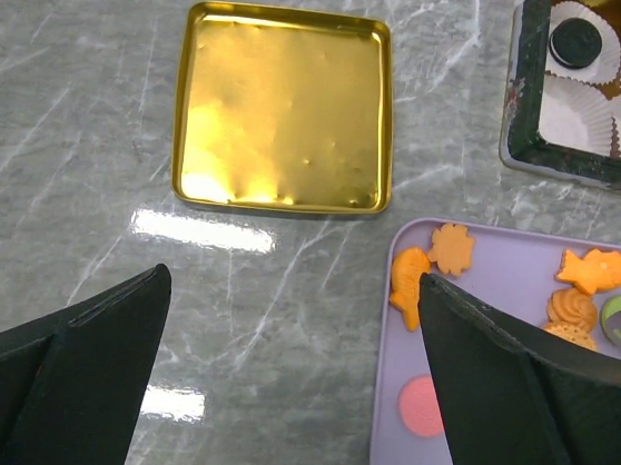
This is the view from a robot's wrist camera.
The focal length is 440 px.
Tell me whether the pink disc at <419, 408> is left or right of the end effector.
right
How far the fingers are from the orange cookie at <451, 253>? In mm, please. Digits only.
228
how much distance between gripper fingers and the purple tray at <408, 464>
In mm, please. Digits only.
254
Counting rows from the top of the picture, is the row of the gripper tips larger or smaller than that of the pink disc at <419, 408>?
smaller
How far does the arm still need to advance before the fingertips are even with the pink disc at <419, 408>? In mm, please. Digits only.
24
